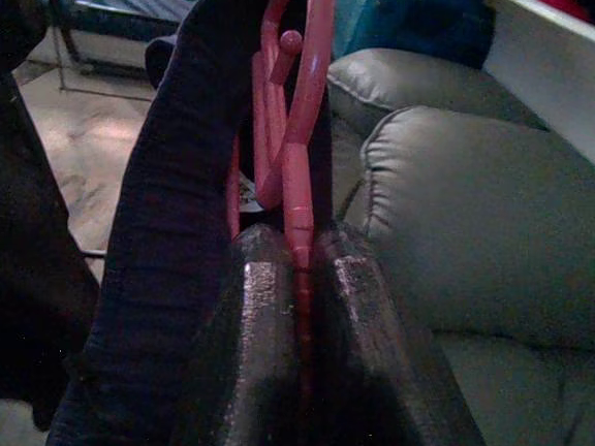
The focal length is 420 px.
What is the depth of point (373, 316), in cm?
6.1
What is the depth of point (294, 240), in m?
0.09
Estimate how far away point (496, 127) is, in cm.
47.1
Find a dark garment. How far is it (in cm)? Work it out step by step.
Pixel: (166, 263)
Endpoints: (118, 204), (228, 235)
Size in pixels = √((228 - 118)² + (235 - 204)²) = 114 px
Physical size ≈ 3.8 cm
Distance from the camera = focal length × physical size / size in pixels = 420 × 3.8 / 114 = 14.0 cm
